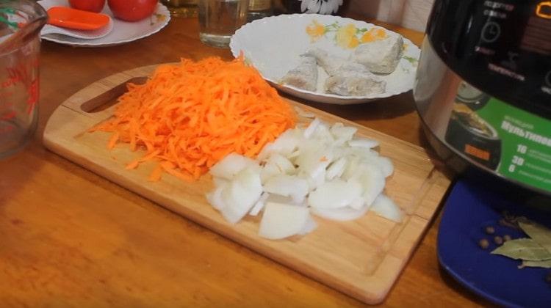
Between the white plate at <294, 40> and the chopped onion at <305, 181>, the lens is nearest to the chopped onion.
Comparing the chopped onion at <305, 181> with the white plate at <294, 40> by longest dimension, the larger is the white plate.
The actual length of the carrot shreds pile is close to 164 millimeters.
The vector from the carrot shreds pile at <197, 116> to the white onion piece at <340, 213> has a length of 143 millimeters.
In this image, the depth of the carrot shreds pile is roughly 728 millimeters.
